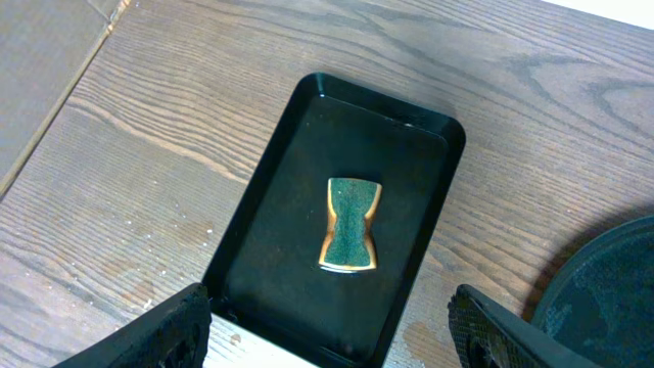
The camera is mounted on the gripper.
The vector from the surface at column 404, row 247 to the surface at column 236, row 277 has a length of 182 millimeters.
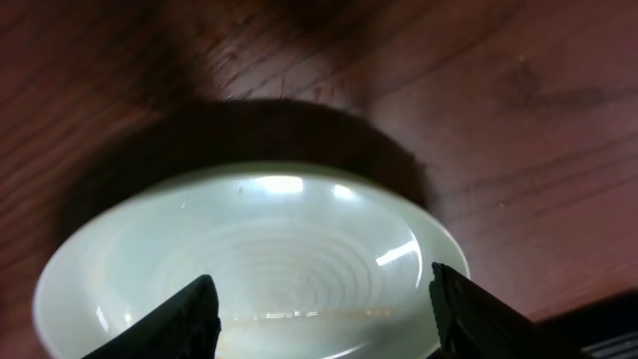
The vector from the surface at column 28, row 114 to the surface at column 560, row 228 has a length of 227 millimeters.
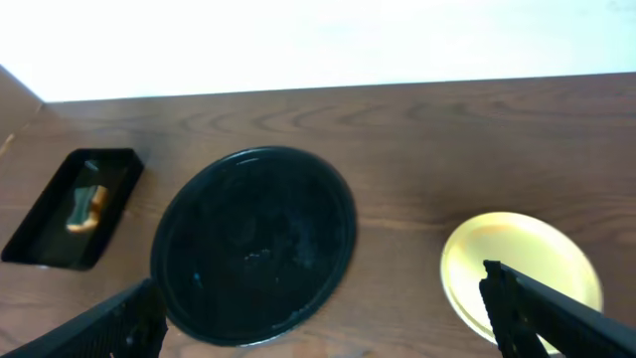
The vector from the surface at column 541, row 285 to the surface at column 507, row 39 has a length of 663 millimeters.
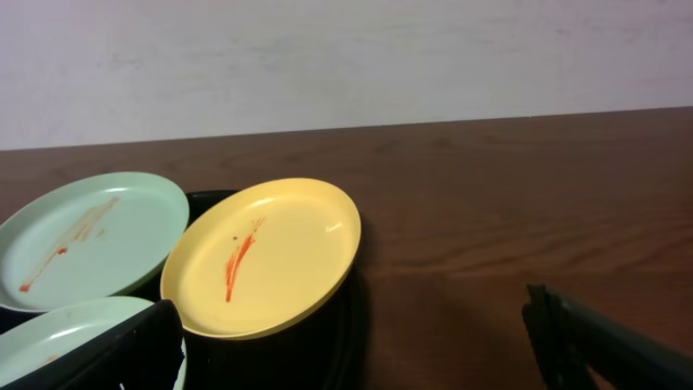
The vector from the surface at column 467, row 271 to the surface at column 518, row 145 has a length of 280 millimeters.
